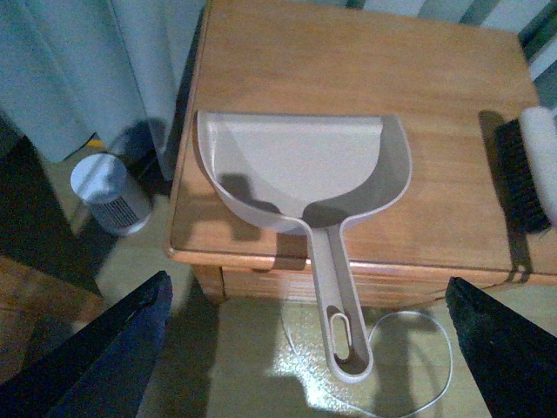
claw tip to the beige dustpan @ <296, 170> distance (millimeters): 301
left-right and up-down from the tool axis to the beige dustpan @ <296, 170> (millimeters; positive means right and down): [12, 85]
